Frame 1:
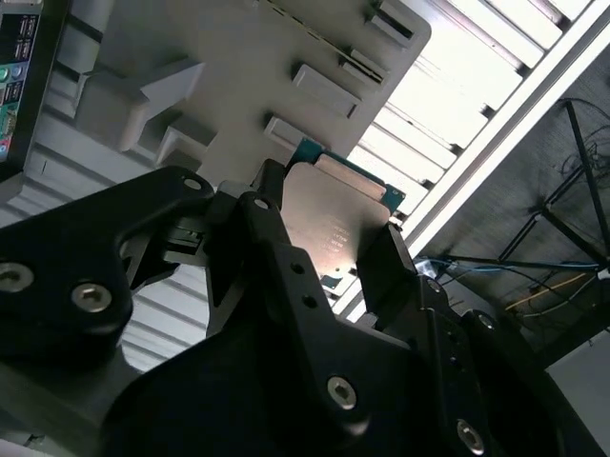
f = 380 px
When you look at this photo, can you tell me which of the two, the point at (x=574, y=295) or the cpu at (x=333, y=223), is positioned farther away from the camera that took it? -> point at (x=574, y=295)
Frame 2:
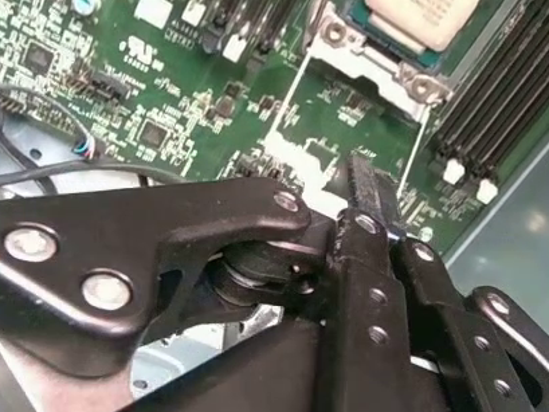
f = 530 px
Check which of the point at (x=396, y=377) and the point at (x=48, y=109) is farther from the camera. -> point at (x=48, y=109)
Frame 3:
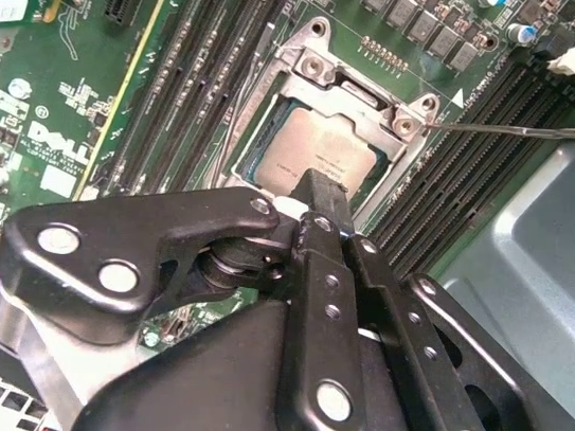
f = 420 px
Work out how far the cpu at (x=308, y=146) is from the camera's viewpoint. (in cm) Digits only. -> 18.1
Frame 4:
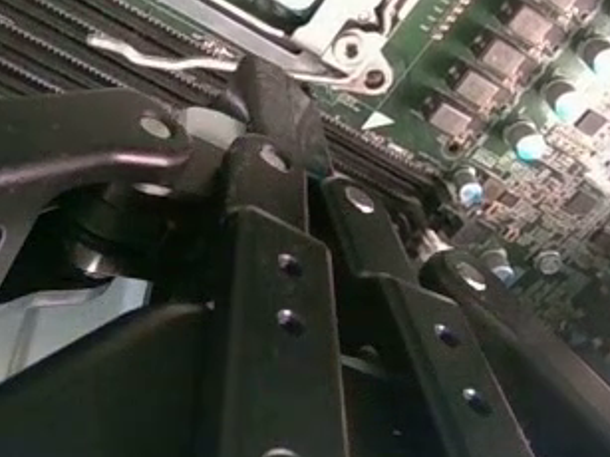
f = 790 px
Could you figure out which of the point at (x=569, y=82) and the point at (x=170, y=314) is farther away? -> point at (x=569, y=82)
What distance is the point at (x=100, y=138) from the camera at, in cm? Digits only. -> 10.0
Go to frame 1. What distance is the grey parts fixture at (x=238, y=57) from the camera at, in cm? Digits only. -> 29.6
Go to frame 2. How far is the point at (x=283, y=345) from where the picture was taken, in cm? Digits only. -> 7.9
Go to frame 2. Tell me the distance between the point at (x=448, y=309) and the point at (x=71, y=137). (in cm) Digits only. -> 22.4
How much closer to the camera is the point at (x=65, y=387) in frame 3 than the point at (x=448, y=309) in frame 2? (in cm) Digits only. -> 3.8
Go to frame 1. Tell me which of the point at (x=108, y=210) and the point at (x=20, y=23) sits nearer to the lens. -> point at (x=108, y=210)
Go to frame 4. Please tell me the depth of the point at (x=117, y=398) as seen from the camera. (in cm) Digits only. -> 7.3
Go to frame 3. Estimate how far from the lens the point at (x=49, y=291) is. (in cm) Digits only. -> 6.3
